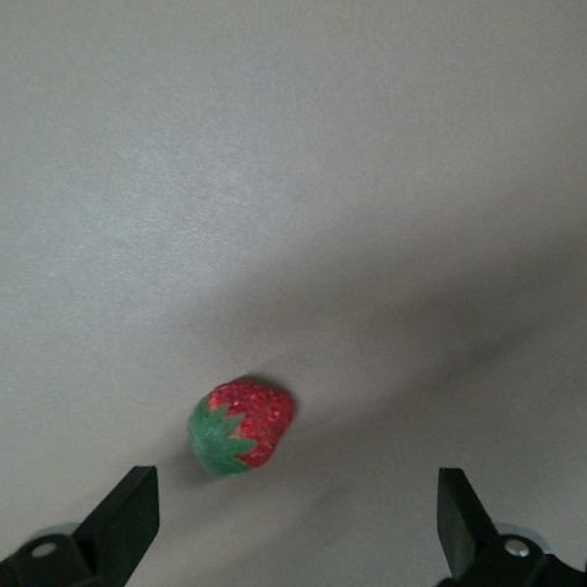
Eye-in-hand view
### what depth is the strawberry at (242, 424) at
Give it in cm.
17.0 centimetres

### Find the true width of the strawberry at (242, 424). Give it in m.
0.032 metres

